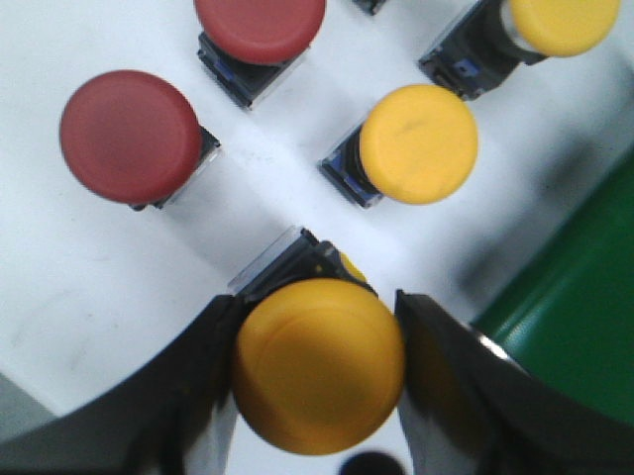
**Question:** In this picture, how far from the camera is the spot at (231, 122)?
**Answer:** 0.214 m from the camera.

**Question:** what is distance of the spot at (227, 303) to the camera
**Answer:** Roughly 0.113 m from the viewpoint.

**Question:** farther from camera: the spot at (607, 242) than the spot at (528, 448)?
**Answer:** Yes

